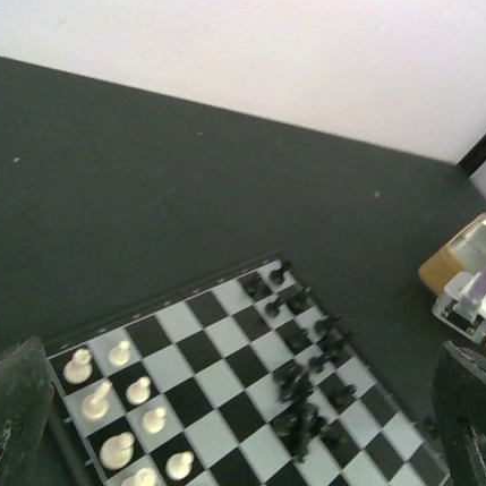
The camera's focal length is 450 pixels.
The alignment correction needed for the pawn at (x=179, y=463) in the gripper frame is 4.4 cm to the left and 21.2 cm down.
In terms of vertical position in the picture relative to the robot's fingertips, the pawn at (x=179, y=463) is further down.
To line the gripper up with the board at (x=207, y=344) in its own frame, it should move 3.2 cm to the left and 19.5 cm down.
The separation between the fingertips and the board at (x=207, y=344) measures 30.1 cm.
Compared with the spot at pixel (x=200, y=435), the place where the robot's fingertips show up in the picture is higher.
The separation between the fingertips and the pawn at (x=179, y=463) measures 25.1 cm.
